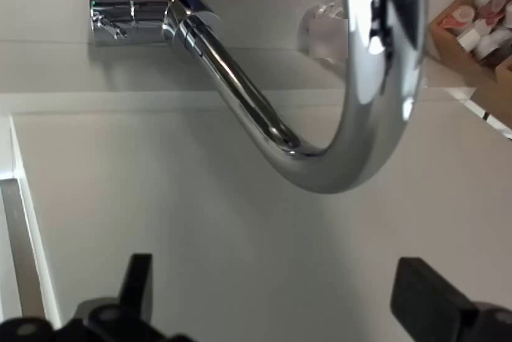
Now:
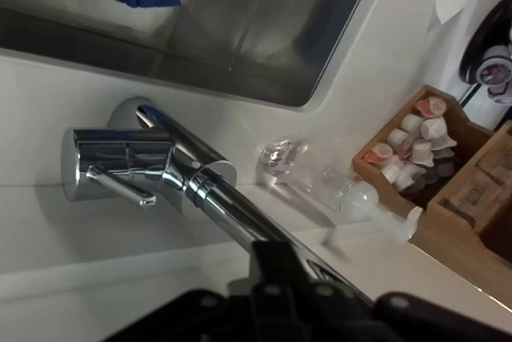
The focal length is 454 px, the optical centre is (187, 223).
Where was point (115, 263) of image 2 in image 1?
[131, 96]
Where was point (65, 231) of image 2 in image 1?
[99, 73]
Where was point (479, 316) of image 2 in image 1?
[511, 179]
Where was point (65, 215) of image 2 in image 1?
[104, 63]
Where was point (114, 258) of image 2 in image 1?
[129, 92]
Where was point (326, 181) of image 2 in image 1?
hidden
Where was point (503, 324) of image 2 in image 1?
out of view
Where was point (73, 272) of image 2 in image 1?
[98, 99]
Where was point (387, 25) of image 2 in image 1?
out of view
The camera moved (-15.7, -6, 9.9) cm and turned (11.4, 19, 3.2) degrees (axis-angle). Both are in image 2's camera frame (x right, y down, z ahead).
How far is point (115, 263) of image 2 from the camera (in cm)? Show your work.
Match in image 1: (131, 96)
Lens distortion: small
Without the rotation = (131, 96) rotated by (-11.4, -19, -3.2) degrees = (-35, 190)
Parallax in x = -35 − 115 = -150 px
Pixels from centre = -35 − 187 = -222 px
Depth = (focal length × move right − pixels from centre × move ahead) / parallax = (454 × (-15.7) − (-222) × 9.9) / (-150) = (-7127.8 − (-2197.8)) / (-150) = -4930 / (-150) = 32.9 cm
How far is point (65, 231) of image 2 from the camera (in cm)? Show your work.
Match in image 1: (99, 73)
Lens distortion: small
Without the rotation = (99, 73) rotated by (-11.4, -19, -3.2) degrees = (-73, 166)
Parallax in x = -73 − 65 = -138 px
Pixels from centre = -73 − 187 = -260 px
Depth = (focal length × move right − pixels from centre × move ahead) / parallax = (454 × (-15.7) − (-260) × 9.9) / (-138) = (-7127.8 − (-2574)) / (-138) = -4553.8 / (-138) = 33.0 cm
